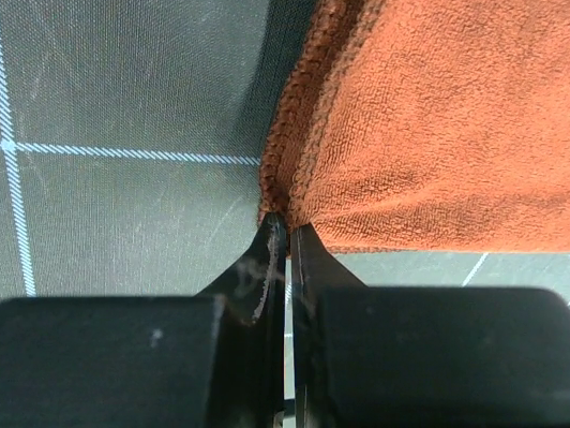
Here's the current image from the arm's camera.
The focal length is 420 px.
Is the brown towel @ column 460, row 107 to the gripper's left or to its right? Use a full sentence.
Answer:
To grasp the brown towel @ column 460, row 107, the jaws have to slide right.
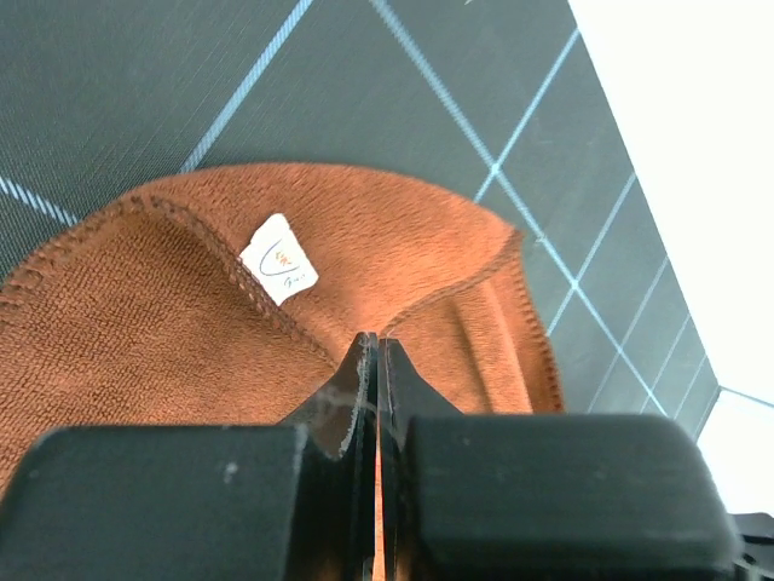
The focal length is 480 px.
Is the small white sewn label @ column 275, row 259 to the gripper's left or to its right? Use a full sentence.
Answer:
To grasp the small white sewn label @ column 275, row 259, the jaws have to slide left.
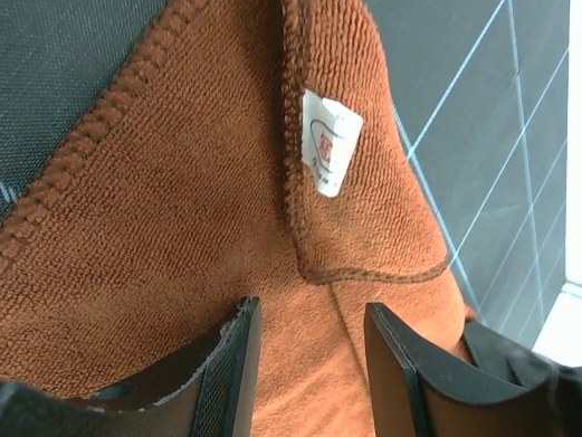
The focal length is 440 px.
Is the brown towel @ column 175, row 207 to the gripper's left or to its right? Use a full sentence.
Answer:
To grasp the brown towel @ column 175, row 207, the jaws have to slide left.
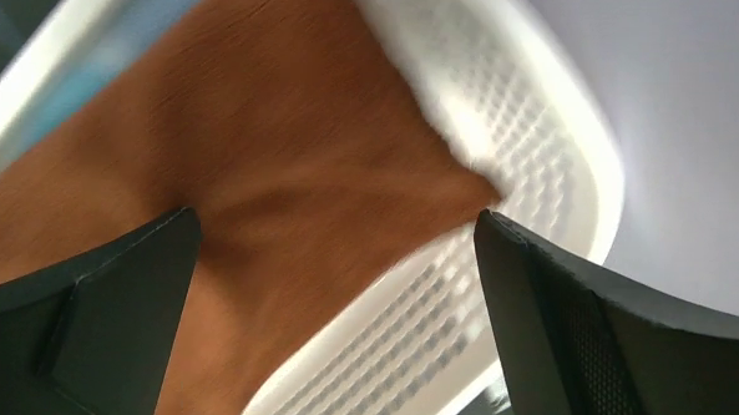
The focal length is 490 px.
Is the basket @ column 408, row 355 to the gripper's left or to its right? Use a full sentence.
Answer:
To grasp the basket @ column 408, row 355, the jaws have to slide right.
